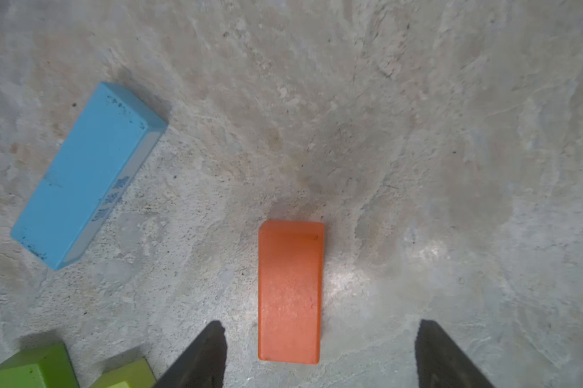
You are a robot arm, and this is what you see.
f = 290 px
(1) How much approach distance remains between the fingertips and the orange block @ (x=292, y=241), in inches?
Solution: 1.6in.
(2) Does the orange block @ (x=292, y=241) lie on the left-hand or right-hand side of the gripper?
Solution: Left.
